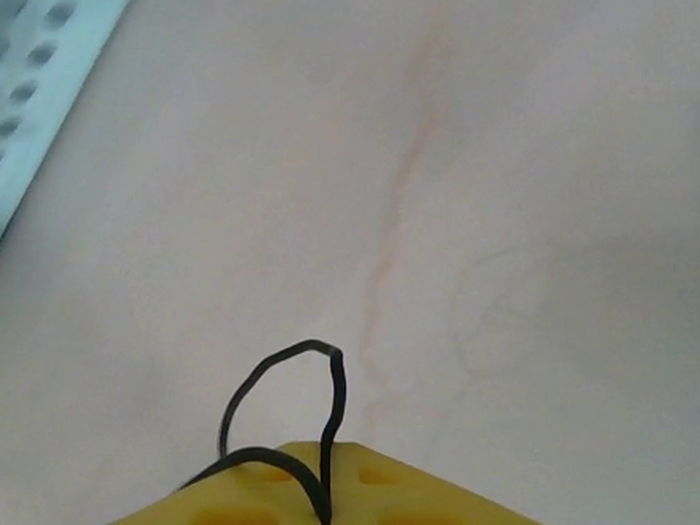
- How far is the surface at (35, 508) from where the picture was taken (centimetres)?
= 26.5
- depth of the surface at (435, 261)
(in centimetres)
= 14.7
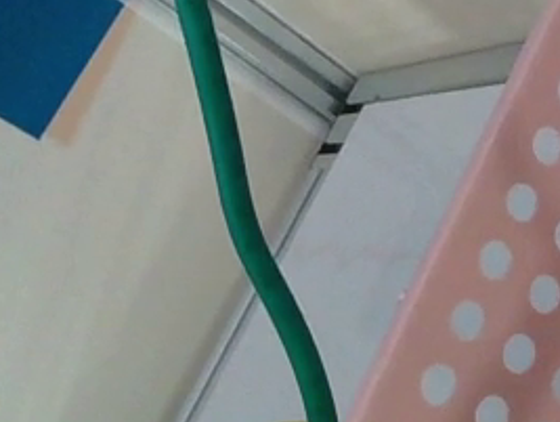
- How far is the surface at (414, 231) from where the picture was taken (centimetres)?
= 35.0
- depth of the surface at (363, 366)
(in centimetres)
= 32.9
